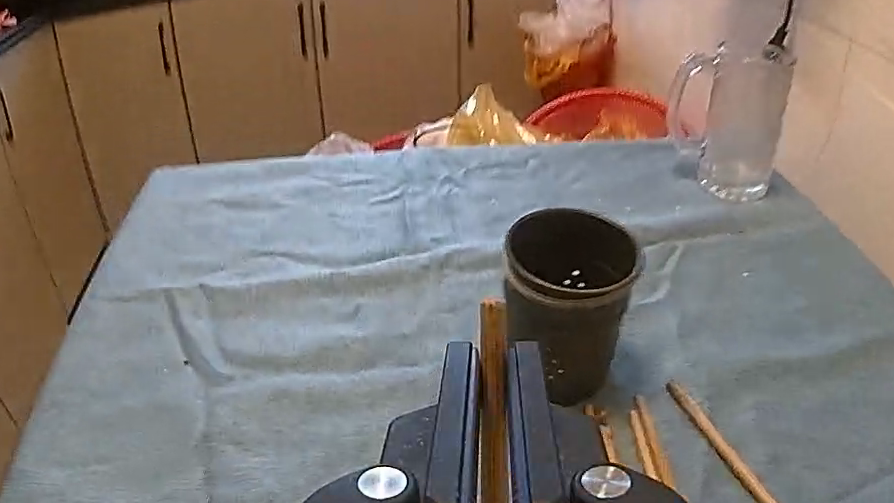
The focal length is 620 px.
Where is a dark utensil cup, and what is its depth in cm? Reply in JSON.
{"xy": [573, 268], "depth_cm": 38.9}
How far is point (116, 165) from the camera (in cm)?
150.0
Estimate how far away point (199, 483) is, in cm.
30.2
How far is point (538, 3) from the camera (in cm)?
151.4
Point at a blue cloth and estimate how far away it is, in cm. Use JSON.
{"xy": [261, 313], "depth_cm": 43.4}
